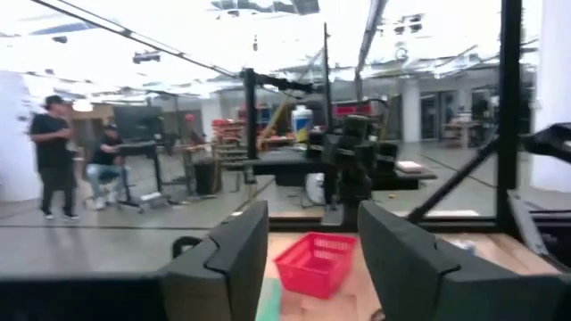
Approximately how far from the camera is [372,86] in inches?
176.54

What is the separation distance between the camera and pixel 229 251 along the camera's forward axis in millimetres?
66

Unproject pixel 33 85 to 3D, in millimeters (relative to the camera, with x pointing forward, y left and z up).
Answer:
(3975, 3540, 1086)

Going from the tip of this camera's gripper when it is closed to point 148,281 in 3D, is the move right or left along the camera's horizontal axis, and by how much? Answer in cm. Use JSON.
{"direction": "left", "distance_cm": 2.7}

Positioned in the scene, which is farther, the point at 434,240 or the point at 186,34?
the point at 186,34

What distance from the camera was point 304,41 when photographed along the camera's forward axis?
4192 mm

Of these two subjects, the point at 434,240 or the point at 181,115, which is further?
the point at 181,115

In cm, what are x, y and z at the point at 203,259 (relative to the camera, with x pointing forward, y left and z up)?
(6.2, 1.8, -2.1)

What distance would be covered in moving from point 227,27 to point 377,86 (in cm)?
242.8

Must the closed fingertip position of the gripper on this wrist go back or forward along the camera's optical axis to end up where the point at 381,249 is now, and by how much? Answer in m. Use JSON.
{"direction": "back", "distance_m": 0.025}

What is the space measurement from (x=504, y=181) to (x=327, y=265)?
47.3 cm

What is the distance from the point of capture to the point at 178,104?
444.6 centimetres

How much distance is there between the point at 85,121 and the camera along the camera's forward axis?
160.85 inches

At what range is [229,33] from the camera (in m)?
4.18

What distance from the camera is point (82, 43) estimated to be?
4.10m

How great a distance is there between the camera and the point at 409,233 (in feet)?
0.25

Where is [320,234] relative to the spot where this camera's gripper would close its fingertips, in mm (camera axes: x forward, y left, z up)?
(550, -65, -145)

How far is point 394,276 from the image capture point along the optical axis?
77mm

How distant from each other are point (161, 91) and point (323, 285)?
4680 mm

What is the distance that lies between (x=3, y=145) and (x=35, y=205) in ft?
2.97

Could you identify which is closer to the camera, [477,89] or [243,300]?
[243,300]

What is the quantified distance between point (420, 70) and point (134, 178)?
4.54 meters

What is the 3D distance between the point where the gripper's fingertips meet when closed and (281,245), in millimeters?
676

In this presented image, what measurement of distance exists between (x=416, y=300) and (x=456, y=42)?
204.40 inches

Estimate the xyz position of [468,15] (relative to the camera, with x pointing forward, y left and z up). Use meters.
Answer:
(4.103, -2.599, 2.121)
